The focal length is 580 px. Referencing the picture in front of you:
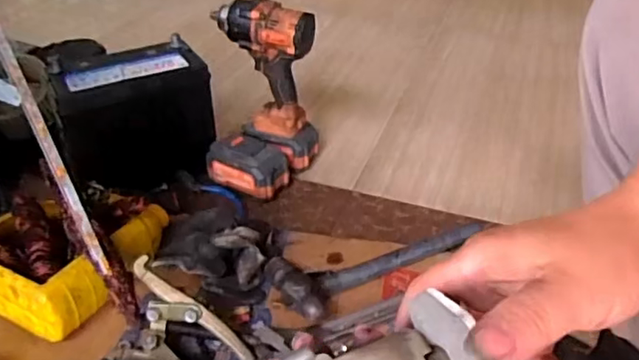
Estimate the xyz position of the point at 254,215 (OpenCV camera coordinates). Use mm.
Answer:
(-104, 57, 926)

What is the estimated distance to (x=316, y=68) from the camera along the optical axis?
4.438 ft

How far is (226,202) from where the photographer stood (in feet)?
3.173

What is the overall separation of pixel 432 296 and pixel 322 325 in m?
0.477

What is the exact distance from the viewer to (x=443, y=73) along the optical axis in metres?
1.379

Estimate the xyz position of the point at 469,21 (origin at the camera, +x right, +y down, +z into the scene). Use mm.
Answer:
(439, -463, 1697)

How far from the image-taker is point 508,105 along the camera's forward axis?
4.131ft

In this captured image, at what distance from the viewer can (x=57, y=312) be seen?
675 mm

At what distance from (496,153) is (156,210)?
2.110 ft

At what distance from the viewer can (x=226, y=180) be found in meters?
0.968

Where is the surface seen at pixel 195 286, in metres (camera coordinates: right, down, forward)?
(-0.172, 0.147, 0.801)

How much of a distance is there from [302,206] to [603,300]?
0.731 metres

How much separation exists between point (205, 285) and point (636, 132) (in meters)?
0.569

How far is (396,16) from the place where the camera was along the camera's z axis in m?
1.672

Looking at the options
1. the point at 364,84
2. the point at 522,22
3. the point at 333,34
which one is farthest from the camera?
the point at 522,22

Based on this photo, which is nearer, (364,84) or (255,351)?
(255,351)

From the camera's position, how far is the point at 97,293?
0.723 metres

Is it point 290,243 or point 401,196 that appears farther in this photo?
point 401,196

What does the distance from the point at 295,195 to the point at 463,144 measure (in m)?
0.364

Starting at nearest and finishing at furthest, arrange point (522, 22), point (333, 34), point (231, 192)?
point (231, 192) → point (333, 34) → point (522, 22)

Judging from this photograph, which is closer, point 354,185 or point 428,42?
point 354,185

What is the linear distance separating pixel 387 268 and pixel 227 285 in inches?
8.61

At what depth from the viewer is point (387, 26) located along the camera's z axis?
1.609 metres
